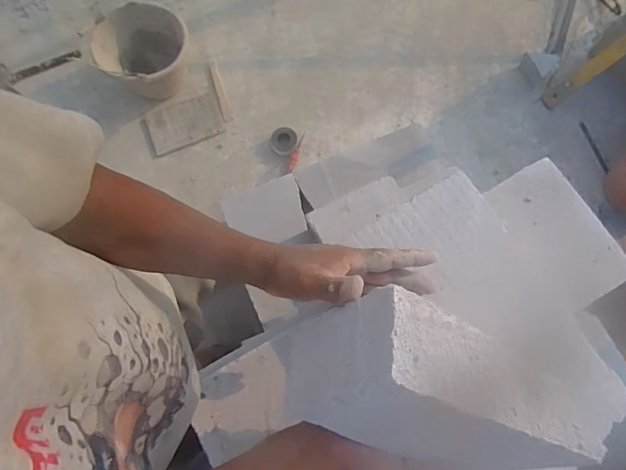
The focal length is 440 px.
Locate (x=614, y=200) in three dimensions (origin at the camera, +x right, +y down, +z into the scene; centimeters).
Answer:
(94.8, -10.8, 137.9)

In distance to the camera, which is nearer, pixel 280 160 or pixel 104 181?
pixel 104 181

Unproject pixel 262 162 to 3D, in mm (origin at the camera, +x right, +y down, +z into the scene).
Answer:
(-165, -238, 1439)

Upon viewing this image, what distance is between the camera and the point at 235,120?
147.7cm

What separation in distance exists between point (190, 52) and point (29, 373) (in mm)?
1471

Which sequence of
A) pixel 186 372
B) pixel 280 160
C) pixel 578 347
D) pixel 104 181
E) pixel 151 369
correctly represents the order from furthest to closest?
pixel 280 160, pixel 578 347, pixel 186 372, pixel 104 181, pixel 151 369

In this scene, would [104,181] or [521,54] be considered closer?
[104,181]

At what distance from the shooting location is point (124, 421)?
1.151ft

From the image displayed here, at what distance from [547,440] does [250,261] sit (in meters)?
0.264

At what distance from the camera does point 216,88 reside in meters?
1.481

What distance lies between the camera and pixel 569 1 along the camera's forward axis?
146.5 centimetres

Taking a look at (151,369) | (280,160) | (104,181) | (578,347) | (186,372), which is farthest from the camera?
(280,160)

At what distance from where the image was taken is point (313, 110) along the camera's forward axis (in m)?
1.452

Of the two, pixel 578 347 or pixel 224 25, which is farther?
pixel 224 25

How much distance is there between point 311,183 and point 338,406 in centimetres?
101.4

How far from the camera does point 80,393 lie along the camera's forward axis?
0.275m

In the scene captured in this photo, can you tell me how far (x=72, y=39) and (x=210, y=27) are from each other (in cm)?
47.5

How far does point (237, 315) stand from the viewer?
1338 millimetres

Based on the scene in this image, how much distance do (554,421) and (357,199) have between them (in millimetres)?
725

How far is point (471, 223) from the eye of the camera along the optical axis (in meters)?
0.533

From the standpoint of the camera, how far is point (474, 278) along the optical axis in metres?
0.515

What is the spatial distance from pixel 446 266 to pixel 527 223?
181mm

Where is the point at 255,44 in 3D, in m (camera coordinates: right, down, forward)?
(-0.201, -0.668, 1.537)
